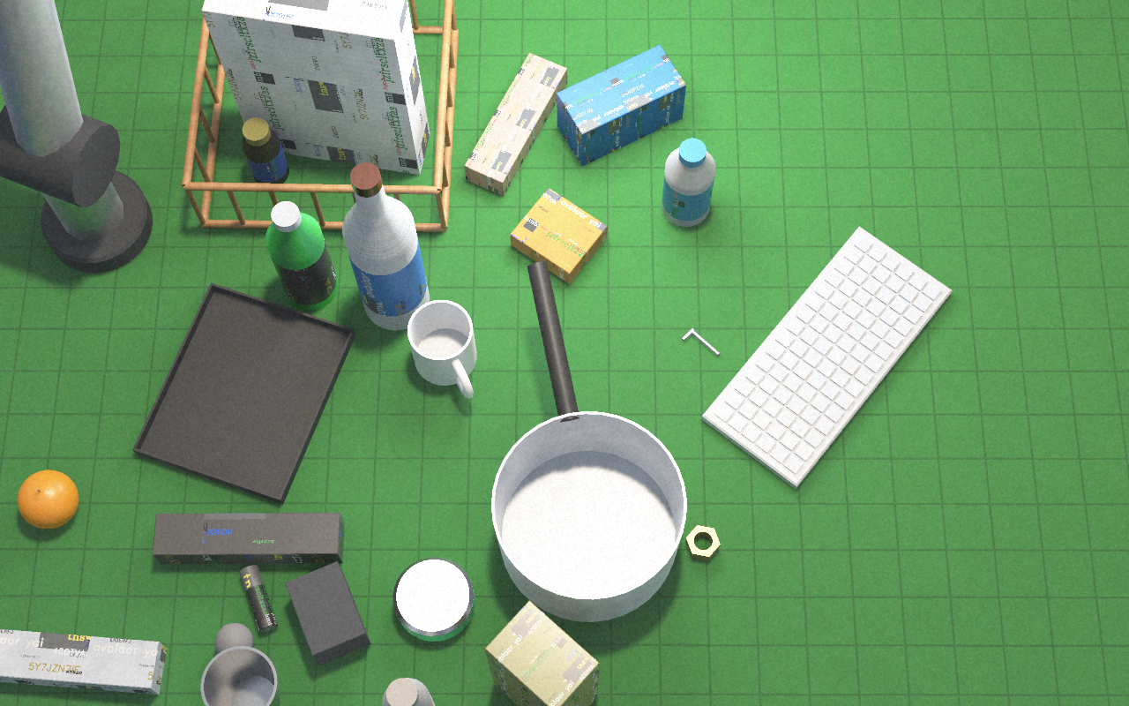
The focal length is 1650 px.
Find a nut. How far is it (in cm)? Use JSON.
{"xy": [706, 534], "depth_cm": 177.9}
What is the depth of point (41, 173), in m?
1.727
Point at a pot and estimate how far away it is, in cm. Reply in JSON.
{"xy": [586, 499], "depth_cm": 180.2}
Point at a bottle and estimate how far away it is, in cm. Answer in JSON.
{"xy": [264, 153], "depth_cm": 188.2}
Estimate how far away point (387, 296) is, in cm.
179.4
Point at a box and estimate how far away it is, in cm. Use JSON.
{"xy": [516, 124], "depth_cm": 194.2}
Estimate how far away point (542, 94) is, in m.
1.957
